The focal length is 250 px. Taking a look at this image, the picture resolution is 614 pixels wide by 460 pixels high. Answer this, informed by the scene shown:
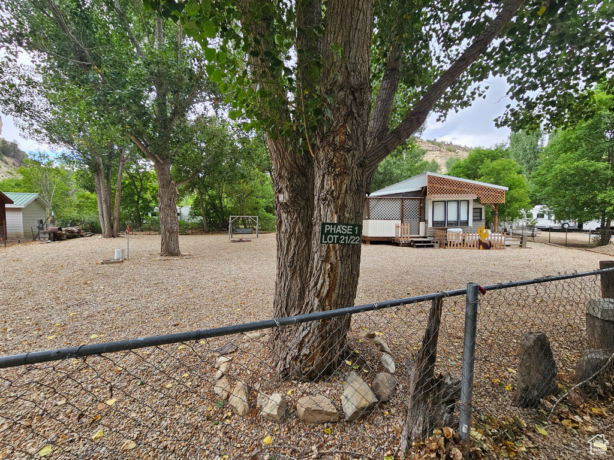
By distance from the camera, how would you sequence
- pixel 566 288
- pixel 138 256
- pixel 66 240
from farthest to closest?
pixel 66 240, pixel 138 256, pixel 566 288

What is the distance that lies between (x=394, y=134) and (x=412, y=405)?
2.16 m

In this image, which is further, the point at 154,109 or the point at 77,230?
the point at 77,230

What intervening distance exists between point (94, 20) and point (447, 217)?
1644 cm

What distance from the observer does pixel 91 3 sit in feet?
23.5

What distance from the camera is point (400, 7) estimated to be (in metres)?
3.14

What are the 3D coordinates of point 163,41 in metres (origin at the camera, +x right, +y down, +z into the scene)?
(-4.44, -5.85, 7.70)

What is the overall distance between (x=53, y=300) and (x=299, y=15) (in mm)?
5703

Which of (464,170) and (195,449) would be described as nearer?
(195,449)

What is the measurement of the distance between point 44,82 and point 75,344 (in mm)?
9595

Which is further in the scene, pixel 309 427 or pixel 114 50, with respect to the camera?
pixel 114 50

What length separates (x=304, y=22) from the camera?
6.92ft

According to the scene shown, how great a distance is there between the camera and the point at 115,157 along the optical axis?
14906mm

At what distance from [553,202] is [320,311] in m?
19.8

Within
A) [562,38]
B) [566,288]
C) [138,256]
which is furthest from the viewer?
[138,256]

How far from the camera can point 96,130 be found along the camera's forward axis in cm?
678

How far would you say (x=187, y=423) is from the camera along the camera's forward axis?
1.78 m

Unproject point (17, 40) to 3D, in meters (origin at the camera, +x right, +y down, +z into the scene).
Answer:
(-8.16, -5.34, 6.98)

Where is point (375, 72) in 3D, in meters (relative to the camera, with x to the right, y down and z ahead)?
(1.32, -3.06, 4.81)

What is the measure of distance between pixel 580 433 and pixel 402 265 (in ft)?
19.1

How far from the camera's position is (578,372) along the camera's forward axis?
196 centimetres

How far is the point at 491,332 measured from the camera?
3.05m

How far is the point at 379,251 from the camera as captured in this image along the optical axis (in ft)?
34.5
